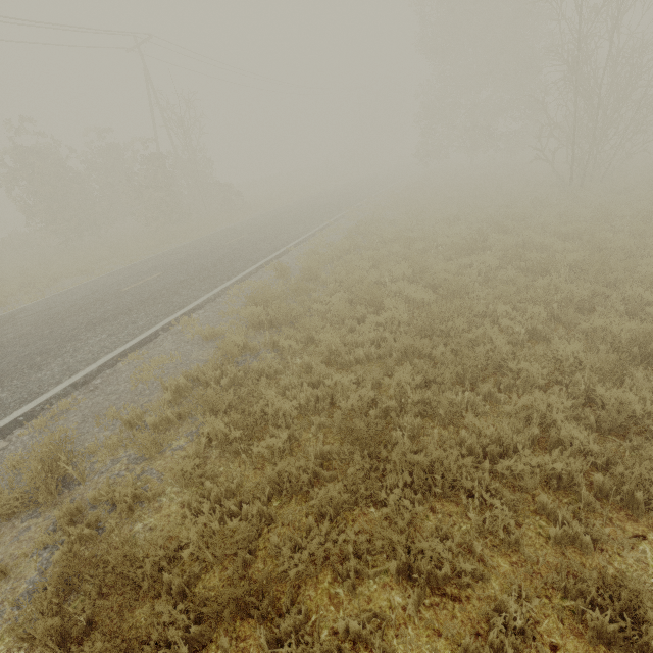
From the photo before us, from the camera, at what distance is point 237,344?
22.2ft

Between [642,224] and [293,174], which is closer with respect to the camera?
[642,224]

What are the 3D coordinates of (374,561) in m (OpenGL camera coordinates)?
(0.50, -2.41, -3.35)

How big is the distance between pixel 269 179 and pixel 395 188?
27770 mm

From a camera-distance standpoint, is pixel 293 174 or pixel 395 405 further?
pixel 293 174

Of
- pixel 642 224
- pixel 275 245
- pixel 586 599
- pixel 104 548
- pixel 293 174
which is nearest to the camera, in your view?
pixel 586 599

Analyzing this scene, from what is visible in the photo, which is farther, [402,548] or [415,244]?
[415,244]

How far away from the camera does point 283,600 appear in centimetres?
316

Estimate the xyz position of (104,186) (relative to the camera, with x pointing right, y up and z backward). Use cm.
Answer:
(-1568, 991, -2306)

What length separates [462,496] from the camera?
3533mm

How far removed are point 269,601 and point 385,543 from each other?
47.7 inches

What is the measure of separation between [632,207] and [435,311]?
11825mm

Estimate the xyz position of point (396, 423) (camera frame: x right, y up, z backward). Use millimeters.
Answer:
(989, -1379, -4621)

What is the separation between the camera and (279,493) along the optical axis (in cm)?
409

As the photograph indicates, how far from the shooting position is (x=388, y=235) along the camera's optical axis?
1269cm

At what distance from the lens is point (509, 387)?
5.18 metres

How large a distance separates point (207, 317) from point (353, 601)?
7407 mm

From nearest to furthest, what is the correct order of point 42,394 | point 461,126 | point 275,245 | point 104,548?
point 104,548
point 42,394
point 275,245
point 461,126

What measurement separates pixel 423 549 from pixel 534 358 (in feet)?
11.4

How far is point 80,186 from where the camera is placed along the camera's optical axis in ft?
72.5

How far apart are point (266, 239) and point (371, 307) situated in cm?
949

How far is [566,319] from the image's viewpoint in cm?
643
